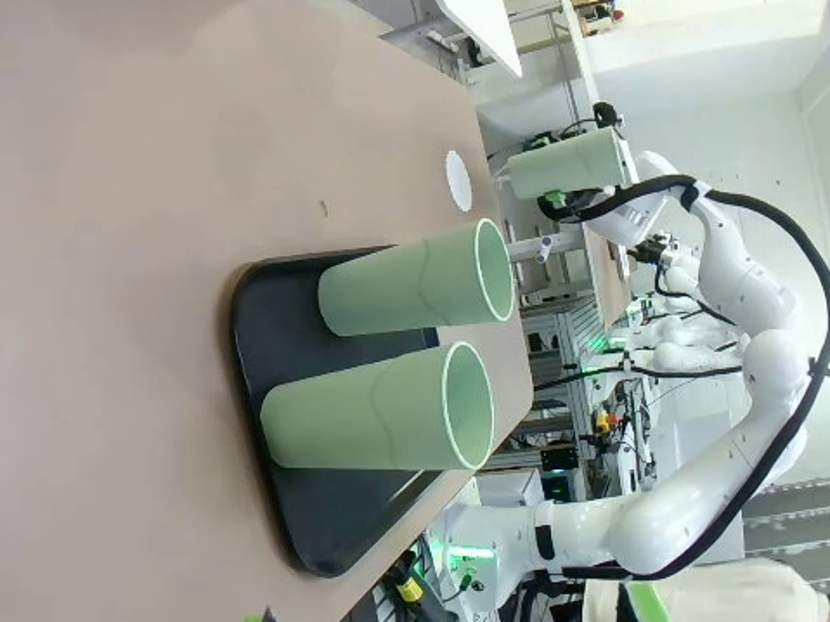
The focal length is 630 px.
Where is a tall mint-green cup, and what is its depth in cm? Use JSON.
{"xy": [453, 278], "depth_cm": 48.6}
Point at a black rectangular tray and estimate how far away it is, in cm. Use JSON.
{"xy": [333, 515], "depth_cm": 53.1}
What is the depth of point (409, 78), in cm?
82.2
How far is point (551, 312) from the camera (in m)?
2.164
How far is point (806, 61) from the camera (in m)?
3.570
